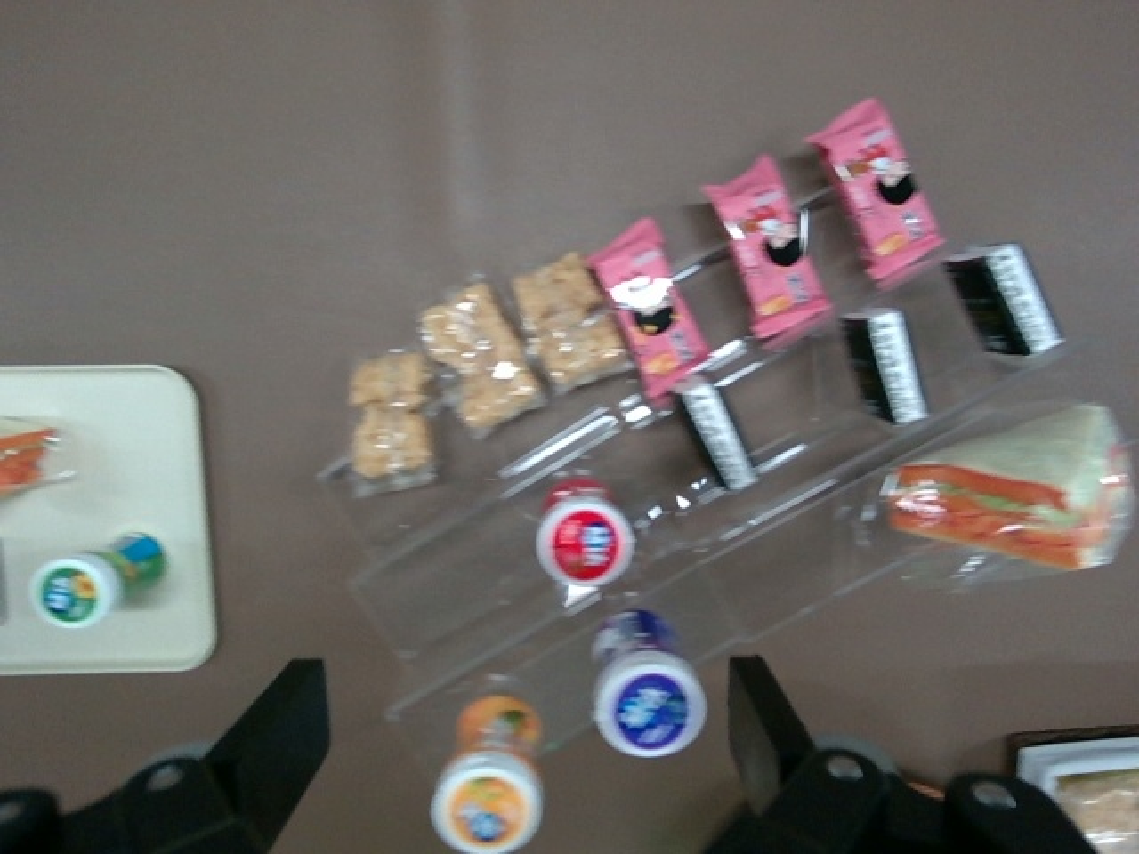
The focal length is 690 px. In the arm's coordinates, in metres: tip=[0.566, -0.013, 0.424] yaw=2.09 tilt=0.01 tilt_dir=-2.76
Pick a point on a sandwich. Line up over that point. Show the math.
Sandwich: pixel (1038, 490)
Spot straight below the gripper: (567, 433)
Error right in the image: about 0.247 m
Error up in the image: about -0.005 m
Image right, in the arm's axes = (cos(yaw), sin(yaw)) = (cos(2.09), sin(2.09)) = (-0.496, 0.868)
Image up, in the arm's axes = (-sin(yaw), cos(yaw)) = (-0.868, -0.496)
Move = error right * image right + error up * image up = 0.247 * (-0.496, 0.868) + (-0.005) * (-0.868, -0.496) = (-0.118, 0.217) m
Target = tip + move = (0.566, -0.013) + (-0.118, 0.217) = (0.448, 0.204) m
Length of the move = sqrt((-0.118)^2 + 0.217^2) = 0.247 m
Lined up to begin with (within 0.02 m)? 0.247 >= 0.02, so no
